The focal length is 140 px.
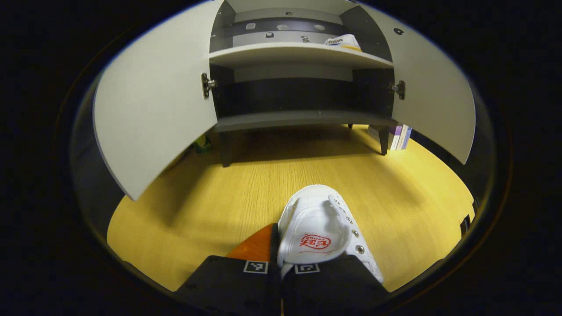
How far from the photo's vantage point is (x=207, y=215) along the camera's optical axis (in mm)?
219

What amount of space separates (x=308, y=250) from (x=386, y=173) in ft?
1.043

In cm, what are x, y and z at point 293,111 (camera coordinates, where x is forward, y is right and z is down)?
(33.5, 3.2, -13.6)

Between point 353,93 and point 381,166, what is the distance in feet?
1.200

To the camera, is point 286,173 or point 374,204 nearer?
point 374,204

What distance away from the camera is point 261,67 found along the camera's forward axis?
1.395 ft

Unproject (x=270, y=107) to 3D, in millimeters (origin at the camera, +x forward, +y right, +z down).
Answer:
(398, -30, -177)

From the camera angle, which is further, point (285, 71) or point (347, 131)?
point (347, 131)

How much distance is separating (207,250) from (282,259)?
164 mm

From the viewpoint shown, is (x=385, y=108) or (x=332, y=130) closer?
(x=385, y=108)

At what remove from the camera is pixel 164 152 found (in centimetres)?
13.3

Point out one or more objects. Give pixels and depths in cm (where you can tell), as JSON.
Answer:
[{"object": "floor", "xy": [263, 184], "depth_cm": 29.4}, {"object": "shoe cabinet", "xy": [298, 118], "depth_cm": 28.1}, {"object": "white shoe", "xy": [322, 225]}]

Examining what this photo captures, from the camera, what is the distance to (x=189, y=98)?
0.572 ft

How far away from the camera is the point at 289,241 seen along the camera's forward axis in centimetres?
10.1

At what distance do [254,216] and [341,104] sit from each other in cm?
49.6

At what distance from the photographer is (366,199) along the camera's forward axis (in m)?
0.229

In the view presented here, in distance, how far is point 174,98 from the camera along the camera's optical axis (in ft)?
0.449

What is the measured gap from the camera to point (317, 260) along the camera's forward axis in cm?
7.2
